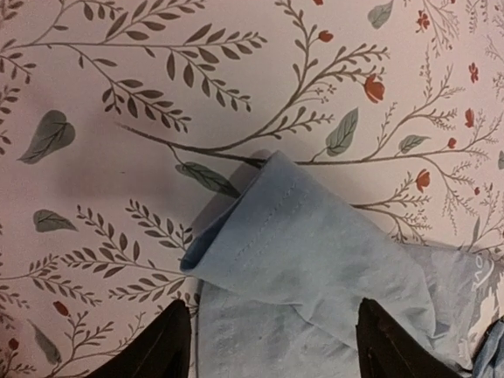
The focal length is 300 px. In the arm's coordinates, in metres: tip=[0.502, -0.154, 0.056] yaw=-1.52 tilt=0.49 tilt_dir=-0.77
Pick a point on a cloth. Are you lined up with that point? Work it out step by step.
Cloth: at (290, 260)
Spot straight below the gripper: (246, 273)
Offset right in the picture: about 0.020 m
Offset up in the picture: about 0.003 m
Picture right, in the arm's axes = (cos(yaw), sin(yaw)) = (cos(-1.52), sin(-1.52)) = (0.051, -0.999)
Picture up, in the arm's axes = (-sin(yaw), cos(yaw)) = (0.999, 0.051)
Move = offset right * picture right + offset up * picture up = 0.020 * (0.051, -0.999) + 0.003 * (0.999, 0.051) = (0.004, -0.020) m
New position = tip + move = (0.502, -0.154) + (0.004, -0.020) = (0.506, -0.174) m
Distance to move = sqrt(0.004^2 + (-0.020)^2) = 0.02040 m
Lined up (within 0.02 m)? 0.02040 >= 0.02, so no
